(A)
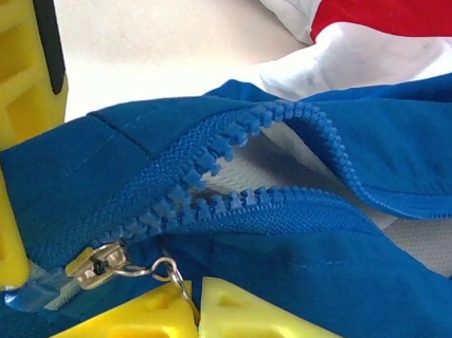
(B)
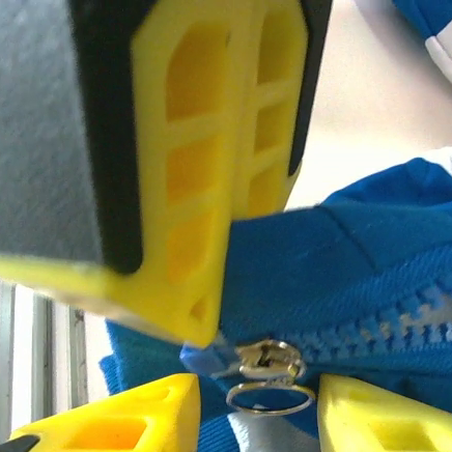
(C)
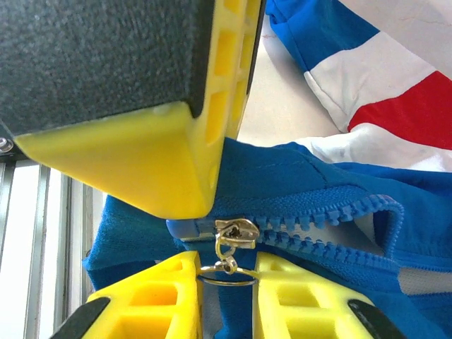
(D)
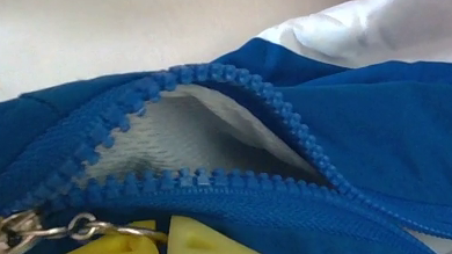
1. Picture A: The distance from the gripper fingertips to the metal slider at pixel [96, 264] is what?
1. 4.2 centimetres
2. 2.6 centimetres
2
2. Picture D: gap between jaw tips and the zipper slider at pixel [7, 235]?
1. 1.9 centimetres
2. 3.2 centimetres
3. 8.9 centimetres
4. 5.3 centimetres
2
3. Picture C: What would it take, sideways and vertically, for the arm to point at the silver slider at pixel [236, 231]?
0.2 centimetres right, 1.9 centimetres up
